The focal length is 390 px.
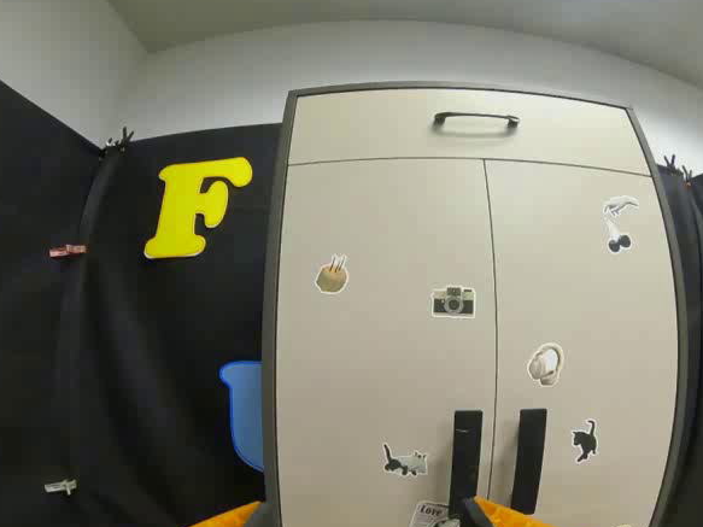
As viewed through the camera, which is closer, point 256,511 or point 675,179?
point 256,511

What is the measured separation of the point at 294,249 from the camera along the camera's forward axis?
47.1 centimetres

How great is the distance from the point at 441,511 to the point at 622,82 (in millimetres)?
1874

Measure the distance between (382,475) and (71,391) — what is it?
84.9 centimetres

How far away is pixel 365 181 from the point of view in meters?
0.492

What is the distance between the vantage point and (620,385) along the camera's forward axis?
36.6 centimetres

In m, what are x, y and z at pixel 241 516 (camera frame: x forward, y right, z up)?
(0.114, -0.045, -0.108)

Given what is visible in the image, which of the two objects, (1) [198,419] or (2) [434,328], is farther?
(1) [198,419]

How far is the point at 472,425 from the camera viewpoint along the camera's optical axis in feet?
1.169

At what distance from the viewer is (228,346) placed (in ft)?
2.747

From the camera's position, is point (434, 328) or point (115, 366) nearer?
point (434, 328)

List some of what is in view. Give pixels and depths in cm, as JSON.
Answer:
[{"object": "tall beige shoe cabinet", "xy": [478, 369], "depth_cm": 40.5}, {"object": "black handle", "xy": [476, 119], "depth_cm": 50.6}]

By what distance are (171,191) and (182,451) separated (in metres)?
0.761

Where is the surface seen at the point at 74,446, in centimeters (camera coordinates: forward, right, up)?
(69.9, -73.5, -49.0)

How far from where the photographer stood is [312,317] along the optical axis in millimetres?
443

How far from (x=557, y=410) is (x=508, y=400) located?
0.066m

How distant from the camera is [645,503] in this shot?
30.5 cm

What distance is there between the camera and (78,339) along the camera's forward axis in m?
0.799
